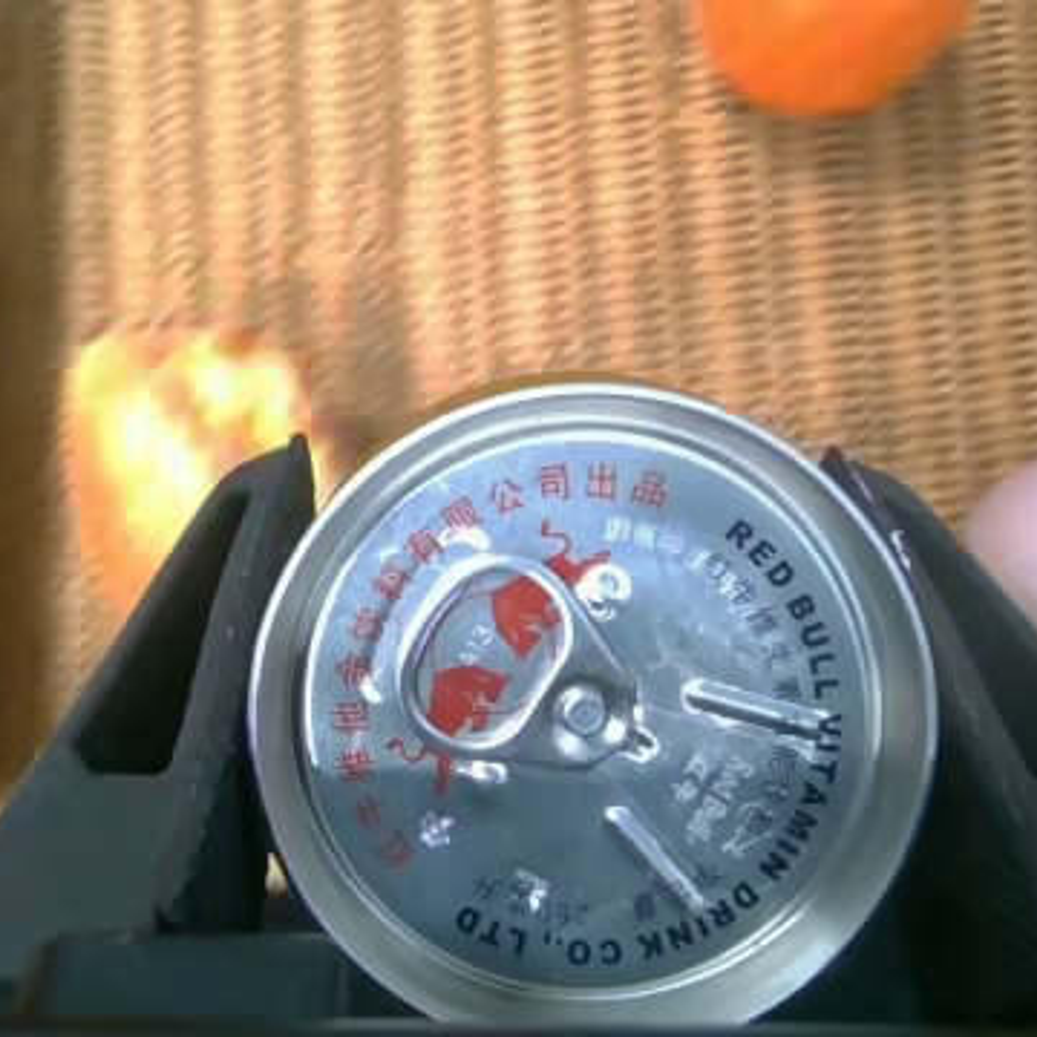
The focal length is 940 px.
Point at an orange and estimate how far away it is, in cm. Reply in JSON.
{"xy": [825, 44], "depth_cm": 23.7}
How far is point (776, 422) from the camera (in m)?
0.280
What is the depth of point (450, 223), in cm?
28.4
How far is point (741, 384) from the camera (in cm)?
28.2
